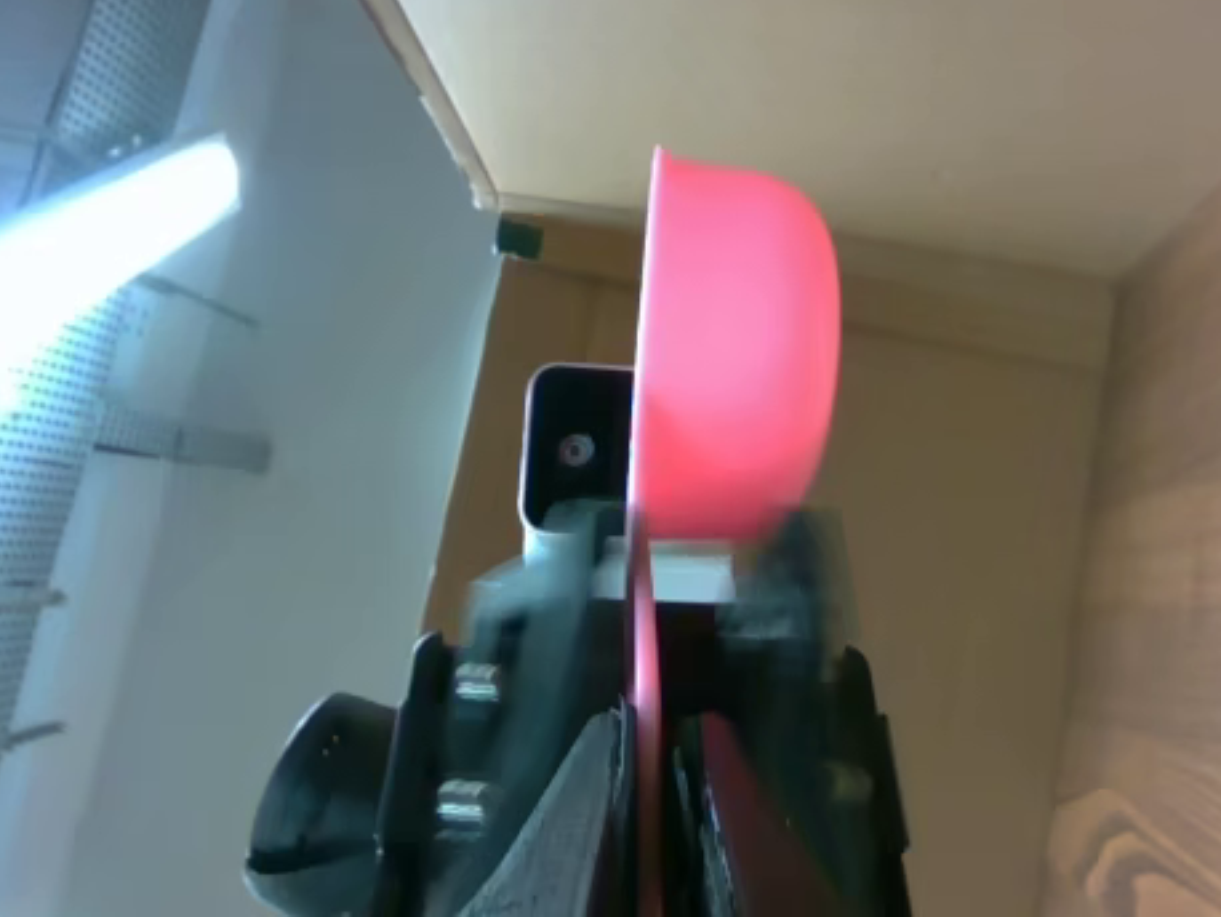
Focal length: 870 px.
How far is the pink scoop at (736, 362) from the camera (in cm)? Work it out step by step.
Real span ≈ 6.1 cm
Edge pixels: (724, 536), (751, 172)
Span in the image = √((751 - 724)² + (536 - 172)²) = 365 px
Distance from the camera = focal length · real span / span in the image = 870 · 6.1 / 365 = 14.5 cm
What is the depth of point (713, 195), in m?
0.140
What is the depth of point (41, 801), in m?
2.121
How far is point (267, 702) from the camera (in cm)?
220.7
